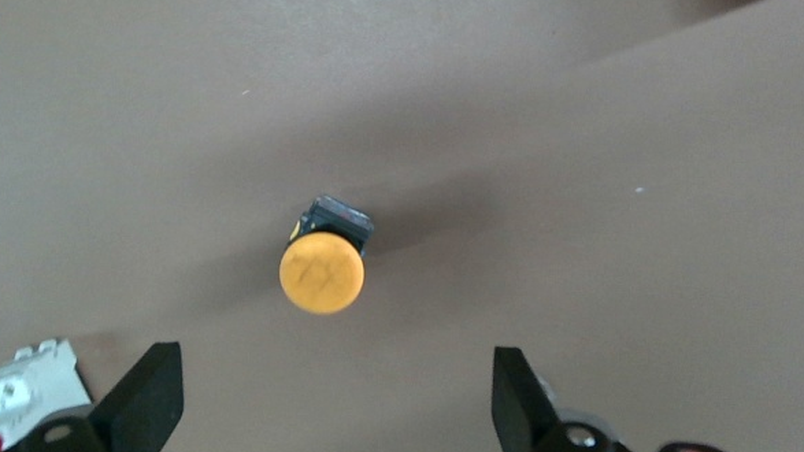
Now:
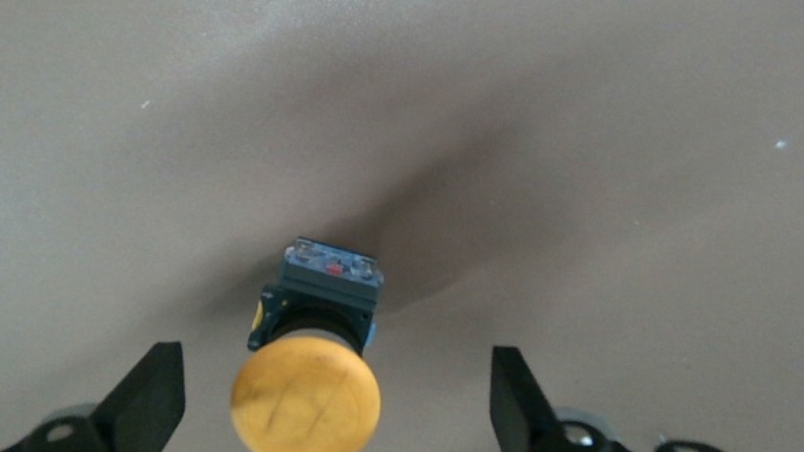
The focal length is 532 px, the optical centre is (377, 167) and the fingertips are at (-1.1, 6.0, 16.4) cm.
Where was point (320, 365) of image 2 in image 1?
[334, 249]
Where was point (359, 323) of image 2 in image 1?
[357, 244]
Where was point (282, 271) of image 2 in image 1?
[313, 208]
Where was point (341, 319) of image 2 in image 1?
[347, 237]
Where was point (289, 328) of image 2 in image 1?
[318, 232]
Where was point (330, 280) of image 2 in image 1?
[342, 220]
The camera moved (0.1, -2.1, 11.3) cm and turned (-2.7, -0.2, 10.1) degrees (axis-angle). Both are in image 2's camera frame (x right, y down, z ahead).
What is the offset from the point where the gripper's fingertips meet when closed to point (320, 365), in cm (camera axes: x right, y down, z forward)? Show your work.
Same point in image 1: (334, 249)
Lens distortion: small
Without the rotation = (334, 249) rotated by (2.7, 0.2, -10.1) degrees = (349, 230)
Disparity in y = 230 - 365 = -135 px
Pixels from centre = 230 - 167 = 63 px
Depth = (focal length * move down - pixels from centre * move ahead) / disparity = (532 * (-2.1) - 63 * 11.3) / (-135) = (-1117.2 - 711.9) / (-135) = -1829.1 / (-135) = 13.5 cm
Right of the camera = (x - centre x) * depth / focal length = (320 - 377) * 13.5 / 532 = -1.4 cm
Down from the camera = (y - centre y) * depth / focal length = (365 - 167) * 13.5 / 532 = 5.0 cm
Offset = (right, down, depth) - fingertips = (-1.4, 5.0, 13.5) - (-1.1, 6.0, 16.4) = (-0.3, -1.0, -2.9) cm
Is that point where the fingertips would close? maybe
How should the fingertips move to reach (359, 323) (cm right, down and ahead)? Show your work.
Same point in image 1: (357, 244)
Lens distortion: small
Without the rotation = (357, 244) rotated by (2.7, 0.2, -10.1) degrees = (370, 221)
Disparity in y = 221 - 323 = -102 px
Pixels from centre = 221 - 167 = 54 px
Depth = (focal length * move down - pixels from centre * move ahead) / disparity = (532 * (-2.1) - 54 * 11.3) / (-102) = (-1117.2 - 610.2) / (-102) = -1727.4 / (-102) = 16.9 cm
Right of the camera = (x - centre x) * depth / focal length = (359 - 377) * 16.9 / 532 = -0.6 cm
Down from the camera = (y - centre y) * depth / focal length = (323 - 167) * 16.9 / 532 = 5.0 cm
Offset = (right, down, depth) - fingertips = (-0.6, 5.0, 16.9) - (-1.1, 6.0, 16.4) = (0.5, -1.0, 0.5) cm
Is that point where the fingertips would close? maybe
